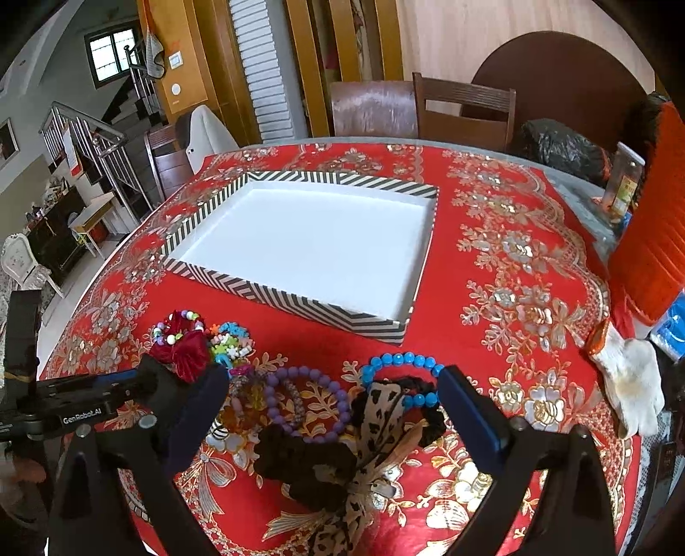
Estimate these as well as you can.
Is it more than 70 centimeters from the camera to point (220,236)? no
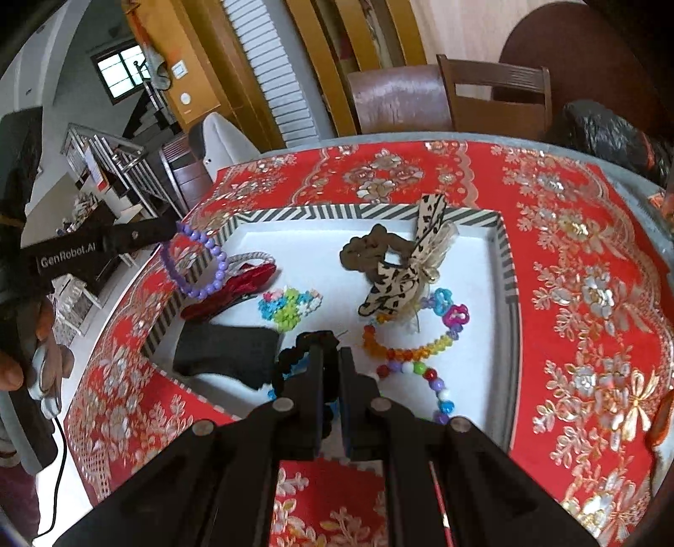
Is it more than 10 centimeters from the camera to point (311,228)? yes
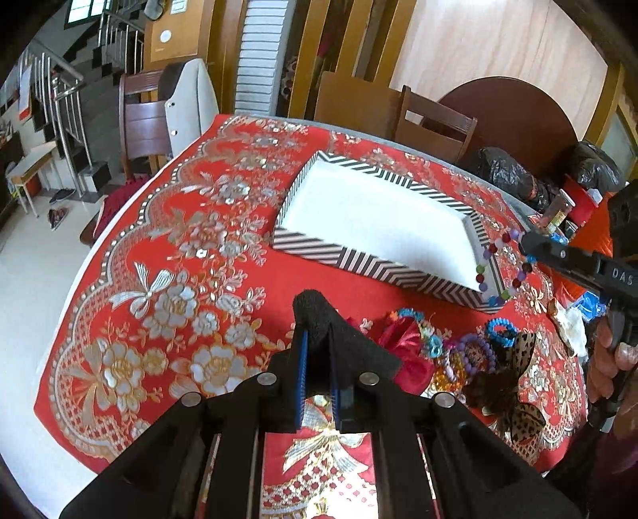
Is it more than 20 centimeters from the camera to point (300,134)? yes
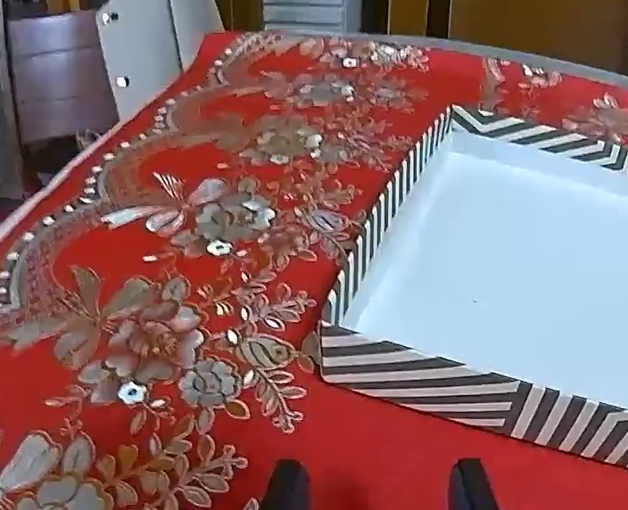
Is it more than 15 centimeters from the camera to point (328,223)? yes
